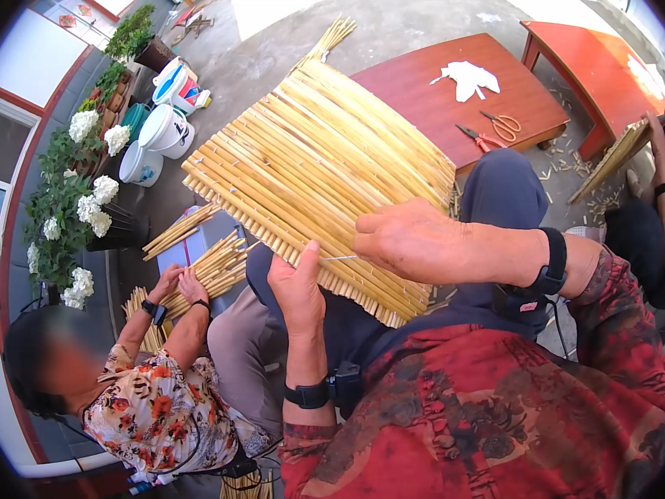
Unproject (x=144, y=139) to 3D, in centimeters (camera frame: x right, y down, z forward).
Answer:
(-100.3, -58.0, 99.3)

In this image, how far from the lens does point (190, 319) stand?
52.2cm

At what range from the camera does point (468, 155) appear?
53.4 centimetres

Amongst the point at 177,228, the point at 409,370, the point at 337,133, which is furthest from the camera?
the point at 177,228

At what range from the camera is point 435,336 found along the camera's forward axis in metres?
0.328

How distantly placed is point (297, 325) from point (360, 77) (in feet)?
2.447

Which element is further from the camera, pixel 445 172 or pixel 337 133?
pixel 445 172

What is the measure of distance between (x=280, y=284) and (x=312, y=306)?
45 millimetres

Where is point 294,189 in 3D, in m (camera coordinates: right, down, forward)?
(-0.049, -0.078, 0.322)

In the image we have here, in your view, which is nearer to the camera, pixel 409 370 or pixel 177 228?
pixel 409 370

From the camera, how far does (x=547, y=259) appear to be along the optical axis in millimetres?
173

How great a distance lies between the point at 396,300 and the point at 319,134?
0.929 ft

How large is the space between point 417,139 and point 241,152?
37.1 centimetres

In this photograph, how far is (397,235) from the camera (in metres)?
0.212

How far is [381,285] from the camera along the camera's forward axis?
36.7 cm

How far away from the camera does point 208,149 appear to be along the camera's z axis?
10.54 inches

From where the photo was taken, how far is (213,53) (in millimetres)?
1310

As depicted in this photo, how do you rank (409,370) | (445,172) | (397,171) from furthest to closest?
1. (445,172)
2. (397,171)
3. (409,370)

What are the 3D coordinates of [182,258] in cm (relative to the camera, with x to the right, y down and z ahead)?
(-55.1, 3.4, 82.3)

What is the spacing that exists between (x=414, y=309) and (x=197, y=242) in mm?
753

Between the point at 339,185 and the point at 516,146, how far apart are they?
52.9 centimetres

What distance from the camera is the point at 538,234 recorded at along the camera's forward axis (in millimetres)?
182

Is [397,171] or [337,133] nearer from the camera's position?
[337,133]
